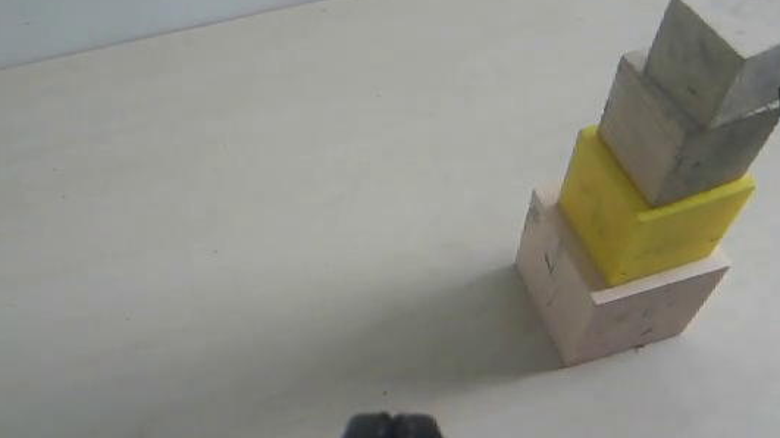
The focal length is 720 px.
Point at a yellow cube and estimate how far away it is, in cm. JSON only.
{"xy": [633, 241], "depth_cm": 34.2}
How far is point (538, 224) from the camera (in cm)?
42.1
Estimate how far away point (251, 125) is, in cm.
55.1
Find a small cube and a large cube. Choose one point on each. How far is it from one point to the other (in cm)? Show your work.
Small cube: at (594, 319), depth ≈ 38.7 cm
Large cube: at (676, 158), depth ≈ 29.9 cm
Difference in the image plane ≈ 7.2 cm
Depth difference = 38.7 - 29.9 = 8.8 cm
Distance = √(difference in the image plane² + depth difference²) = √(7.2² + 8.8²) = 11.4 cm
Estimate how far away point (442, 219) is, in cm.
50.0
